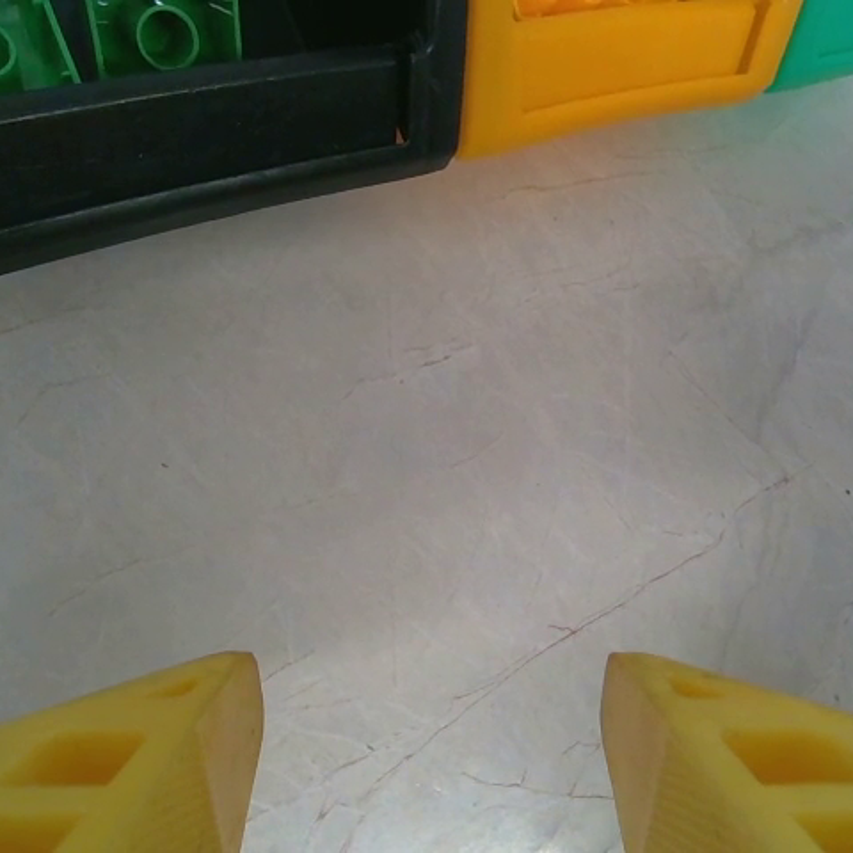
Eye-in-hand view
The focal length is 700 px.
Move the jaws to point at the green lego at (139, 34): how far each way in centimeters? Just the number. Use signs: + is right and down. [-6.2, -8.3]
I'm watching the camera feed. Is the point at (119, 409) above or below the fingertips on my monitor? above
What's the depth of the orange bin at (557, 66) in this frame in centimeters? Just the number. 16.8
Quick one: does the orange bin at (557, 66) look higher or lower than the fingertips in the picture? higher
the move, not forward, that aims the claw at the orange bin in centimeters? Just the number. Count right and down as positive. [3.1, -7.8]
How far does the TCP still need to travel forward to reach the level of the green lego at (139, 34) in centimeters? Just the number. 10.1
